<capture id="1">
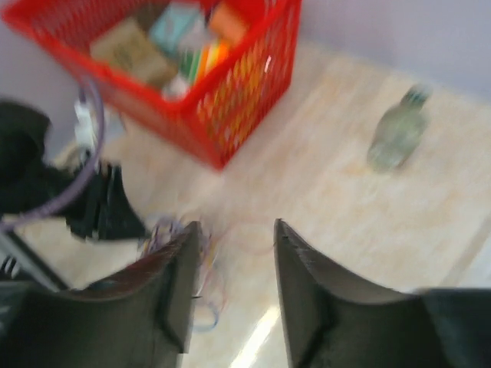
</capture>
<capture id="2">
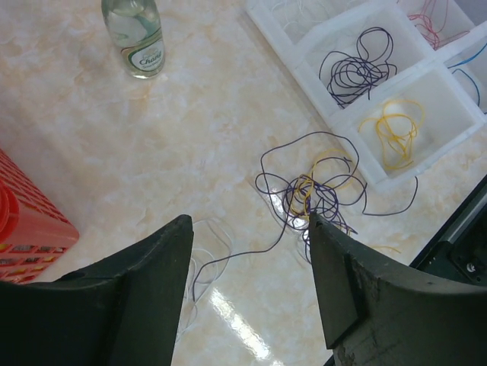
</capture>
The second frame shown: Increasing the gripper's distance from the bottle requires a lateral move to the right.
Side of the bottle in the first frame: right.
